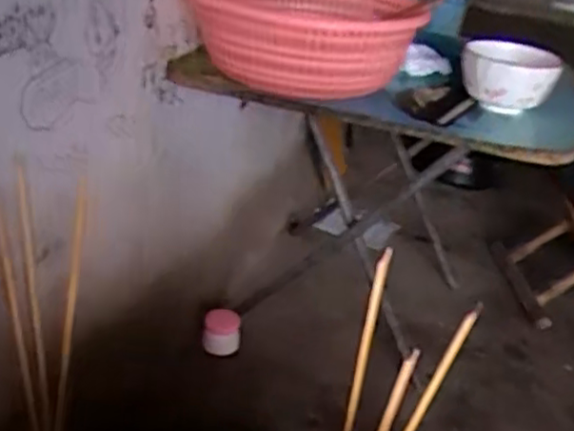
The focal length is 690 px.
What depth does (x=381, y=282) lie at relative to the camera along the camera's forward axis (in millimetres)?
577

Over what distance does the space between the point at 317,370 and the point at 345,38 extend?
1.772 feet

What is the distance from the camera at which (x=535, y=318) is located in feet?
4.412

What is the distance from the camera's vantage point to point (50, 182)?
79.3cm

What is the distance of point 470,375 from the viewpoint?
1.196m

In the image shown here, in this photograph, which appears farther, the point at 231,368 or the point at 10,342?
the point at 231,368

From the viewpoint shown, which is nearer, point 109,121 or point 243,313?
point 109,121

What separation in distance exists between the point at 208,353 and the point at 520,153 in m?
0.600

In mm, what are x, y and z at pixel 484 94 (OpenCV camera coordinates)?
(269, -165, 936)

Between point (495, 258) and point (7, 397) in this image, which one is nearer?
point (7, 397)

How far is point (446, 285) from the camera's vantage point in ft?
4.855

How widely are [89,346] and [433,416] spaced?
22.45 inches

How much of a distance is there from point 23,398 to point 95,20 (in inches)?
17.95

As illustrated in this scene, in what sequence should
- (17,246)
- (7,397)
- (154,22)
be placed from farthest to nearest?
1. (154,22)
2. (7,397)
3. (17,246)

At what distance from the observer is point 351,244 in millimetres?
1086

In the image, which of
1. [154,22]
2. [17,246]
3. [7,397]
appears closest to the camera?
[17,246]

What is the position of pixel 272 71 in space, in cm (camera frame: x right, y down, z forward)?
(-1.9, -19.4, 93.1)

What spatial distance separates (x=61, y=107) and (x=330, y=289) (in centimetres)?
50.8

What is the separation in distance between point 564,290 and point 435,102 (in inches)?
24.11

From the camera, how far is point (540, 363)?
123.5 cm

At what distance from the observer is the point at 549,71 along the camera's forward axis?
929mm

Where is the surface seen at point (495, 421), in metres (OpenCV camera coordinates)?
(0.339, 0.335, 1.114)

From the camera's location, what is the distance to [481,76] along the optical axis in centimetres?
93.7
